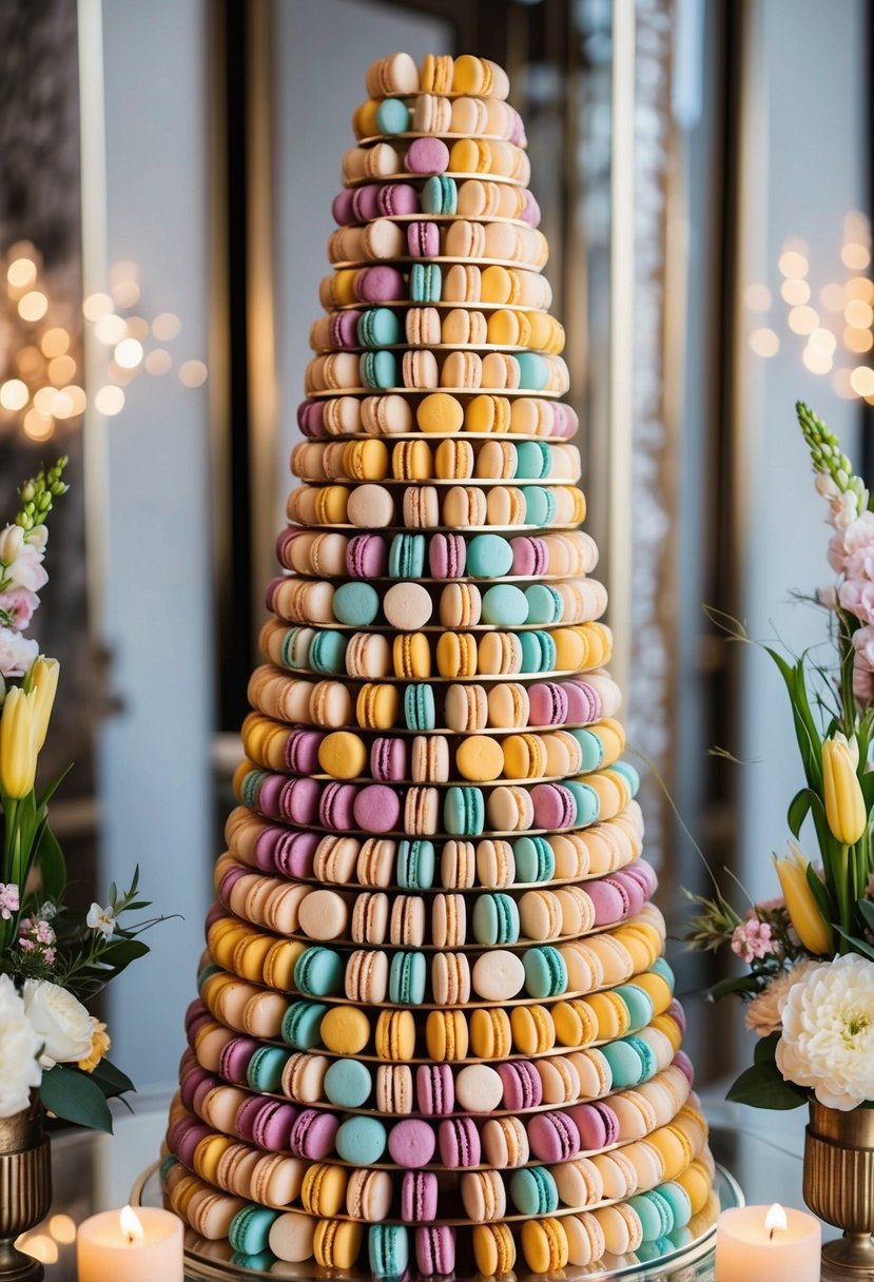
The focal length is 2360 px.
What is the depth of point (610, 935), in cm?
183.5
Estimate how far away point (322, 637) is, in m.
1.805
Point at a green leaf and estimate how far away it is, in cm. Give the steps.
Position in the image: (765, 1088)
Endpoints: (733, 1085), (807, 1096)
Size in the image = √((807 - 733)² + (1096 - 1085)²) = 75 px
Real size ≈ 5.8 cm
Distance from the camera = focal length · real size / size in the image = 2360 · 5.8 / 75 = 182.5 cm
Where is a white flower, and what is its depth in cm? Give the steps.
Position in the image: (58, 1022)
Endpoints: (36, 979), (77, 1062)
Size in the image = √((77 - 36)² + (1062 - 979)²) = 93 px
Real size ≈ 6.9 cm
Distance from the camera = focal length · real size / size in the image = 2360 · 6.9 / 93 = 175.1 cm
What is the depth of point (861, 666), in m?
1.848
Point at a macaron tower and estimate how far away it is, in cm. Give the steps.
Position in the image: (440, 781)
Endpoints: (431, 63), (431, 1275)
Size in the image = 1275 - 63 = 1212 px
Real size ≈ 92.0 cm
Distance from the camera = focal length · real size / size in the image = 2360 · 92.0 / 1212 = 179.1 cm
